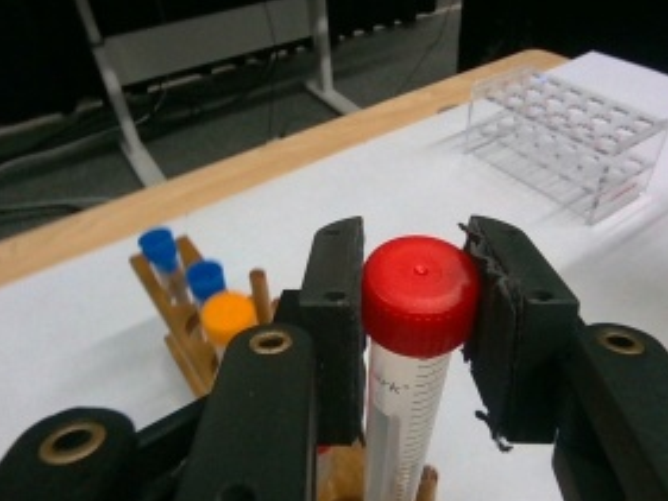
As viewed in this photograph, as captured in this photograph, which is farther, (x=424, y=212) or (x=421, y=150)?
(x=421, y=150)

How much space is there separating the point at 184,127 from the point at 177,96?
25.8 centimetres

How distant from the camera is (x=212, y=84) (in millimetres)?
2213

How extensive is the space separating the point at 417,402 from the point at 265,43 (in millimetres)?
1925

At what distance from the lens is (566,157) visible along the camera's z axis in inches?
16.42

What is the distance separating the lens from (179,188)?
546mm

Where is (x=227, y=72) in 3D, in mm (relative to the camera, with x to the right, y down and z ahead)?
(-467, -786, 2297)

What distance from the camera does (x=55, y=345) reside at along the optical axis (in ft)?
1.214

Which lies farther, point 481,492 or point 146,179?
point 146,179

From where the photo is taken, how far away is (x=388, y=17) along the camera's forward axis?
2.549 m

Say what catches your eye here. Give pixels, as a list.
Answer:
- red-capped clear tube (417, 316)

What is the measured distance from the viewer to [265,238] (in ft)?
1.449

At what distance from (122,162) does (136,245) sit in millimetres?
1492

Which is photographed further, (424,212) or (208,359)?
(424,212)

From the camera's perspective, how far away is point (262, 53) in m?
2.315

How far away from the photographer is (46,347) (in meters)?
0.370

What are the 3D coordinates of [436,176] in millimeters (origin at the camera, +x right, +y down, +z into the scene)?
(99, -71, 492)
